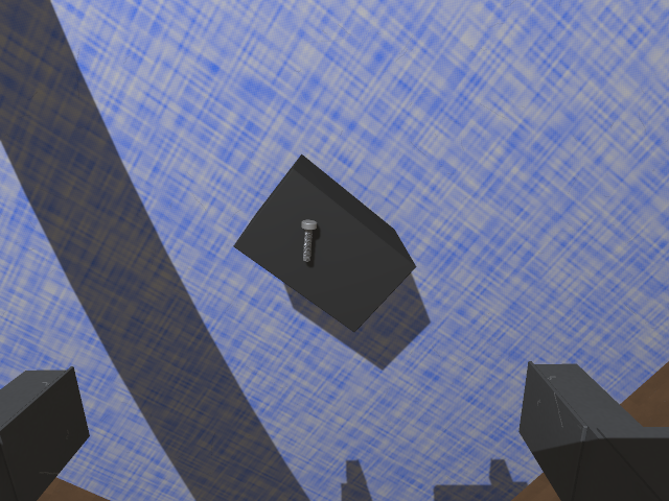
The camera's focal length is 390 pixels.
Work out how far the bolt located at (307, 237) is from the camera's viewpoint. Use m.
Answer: 0.245 metres
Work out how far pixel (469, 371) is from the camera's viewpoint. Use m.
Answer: 0.397 metres
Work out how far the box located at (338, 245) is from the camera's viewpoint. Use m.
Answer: 0.254 metres
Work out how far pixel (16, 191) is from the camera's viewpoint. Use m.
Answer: 0.328 metres
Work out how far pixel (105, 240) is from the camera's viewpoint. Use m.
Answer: 0.344 metres
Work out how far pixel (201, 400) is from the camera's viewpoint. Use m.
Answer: 0.402 metres
